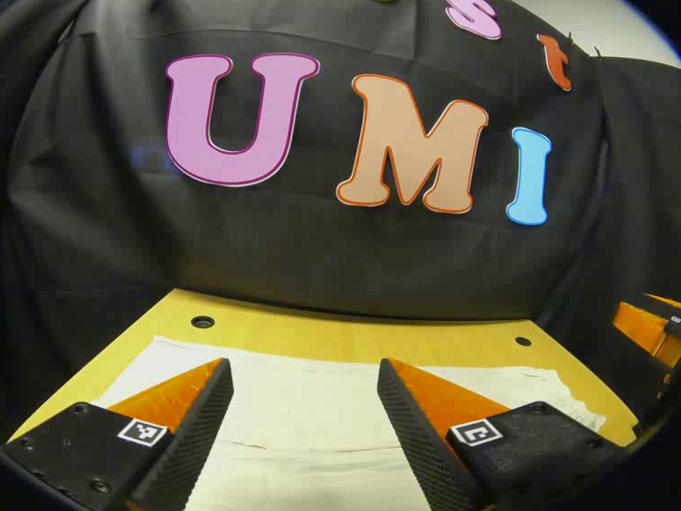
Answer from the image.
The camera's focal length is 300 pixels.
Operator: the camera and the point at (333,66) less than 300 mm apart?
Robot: no
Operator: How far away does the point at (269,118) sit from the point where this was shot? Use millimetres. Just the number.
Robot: 451
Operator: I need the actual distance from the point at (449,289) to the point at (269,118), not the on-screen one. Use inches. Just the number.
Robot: 22.3
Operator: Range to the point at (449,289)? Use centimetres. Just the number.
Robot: 65.1
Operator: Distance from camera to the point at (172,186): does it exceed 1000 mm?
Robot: no
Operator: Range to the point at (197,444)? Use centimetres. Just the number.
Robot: 7.1
